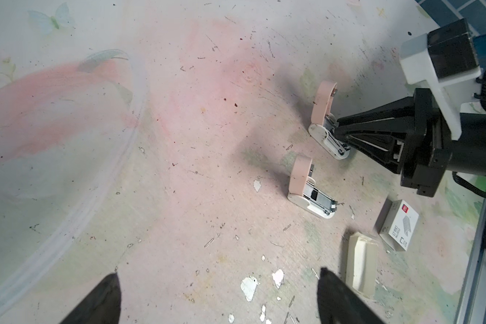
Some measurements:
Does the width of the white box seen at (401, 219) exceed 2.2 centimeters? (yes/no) Yes.
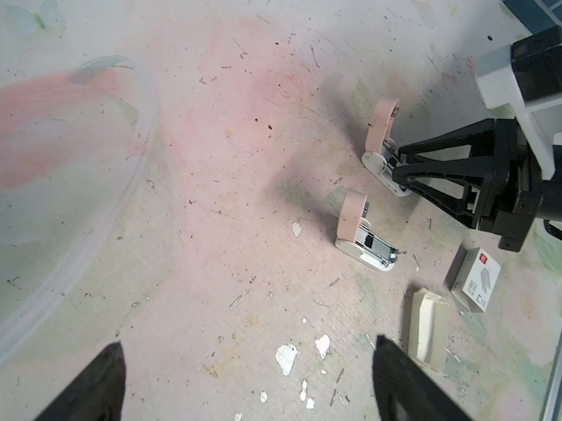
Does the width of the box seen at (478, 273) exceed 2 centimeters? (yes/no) Yes.
